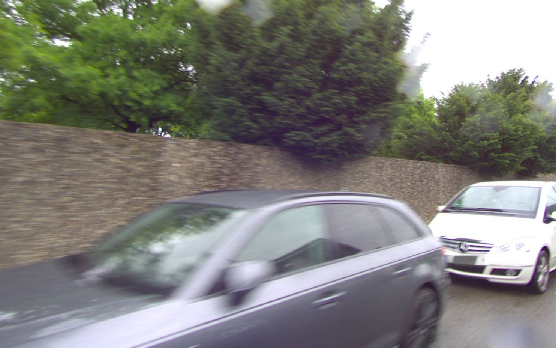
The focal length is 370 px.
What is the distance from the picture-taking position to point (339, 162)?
9.20 meters

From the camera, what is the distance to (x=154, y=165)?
5.98 metres

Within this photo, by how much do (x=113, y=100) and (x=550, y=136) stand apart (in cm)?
1815

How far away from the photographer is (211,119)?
7903mm

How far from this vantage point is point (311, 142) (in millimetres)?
7606

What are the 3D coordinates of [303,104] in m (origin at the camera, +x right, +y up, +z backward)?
(0.47, 1.26, -7.08)

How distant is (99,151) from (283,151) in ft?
12.3

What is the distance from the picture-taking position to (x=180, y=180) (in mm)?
6256

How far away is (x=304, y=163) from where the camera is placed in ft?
27.4

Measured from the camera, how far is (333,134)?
747 centimetres

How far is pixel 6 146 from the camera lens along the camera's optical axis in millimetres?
4662

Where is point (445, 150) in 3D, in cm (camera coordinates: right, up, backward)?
(706, 95, -1594)

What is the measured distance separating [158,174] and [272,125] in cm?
257

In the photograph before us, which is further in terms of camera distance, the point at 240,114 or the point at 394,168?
the point at 394,168

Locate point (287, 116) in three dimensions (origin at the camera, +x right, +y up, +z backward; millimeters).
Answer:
(174, 1060, -7204)

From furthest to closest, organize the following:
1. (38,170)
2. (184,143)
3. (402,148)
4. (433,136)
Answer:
1. (402,148)
2. (433,136)
3. (184,143)
4. (38,170)

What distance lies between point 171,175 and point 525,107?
1401 cm

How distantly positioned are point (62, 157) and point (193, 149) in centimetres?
205

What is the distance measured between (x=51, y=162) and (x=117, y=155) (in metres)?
0.90

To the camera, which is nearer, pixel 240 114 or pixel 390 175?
pixel 240 114

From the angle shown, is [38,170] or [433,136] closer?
[38,170]

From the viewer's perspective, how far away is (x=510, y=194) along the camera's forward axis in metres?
8.23

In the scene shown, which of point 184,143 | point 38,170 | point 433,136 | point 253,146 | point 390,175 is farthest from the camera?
point 433,136
